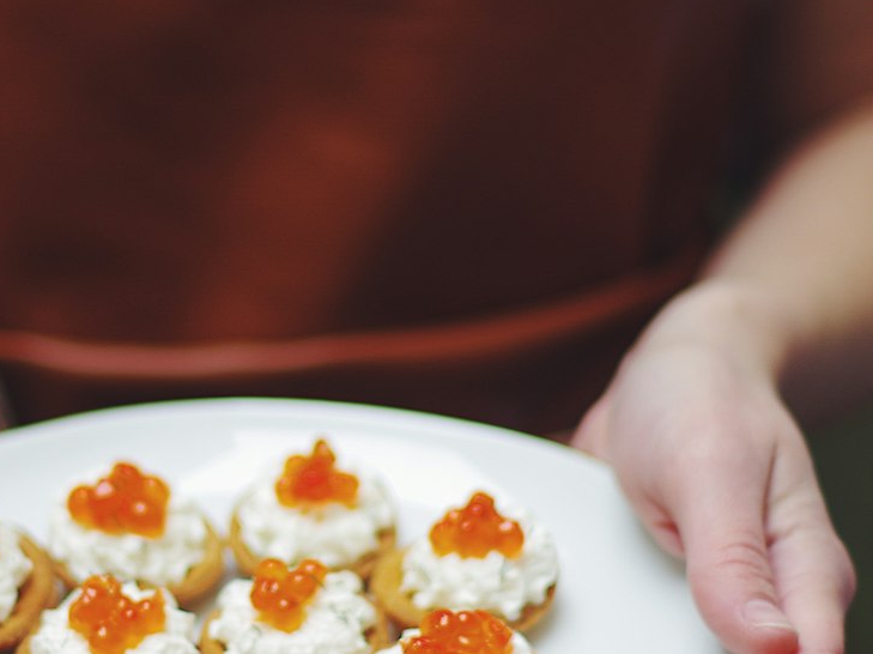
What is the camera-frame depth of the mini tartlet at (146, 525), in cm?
66.0
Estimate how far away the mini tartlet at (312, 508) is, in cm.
66.8
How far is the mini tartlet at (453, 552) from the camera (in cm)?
63.8
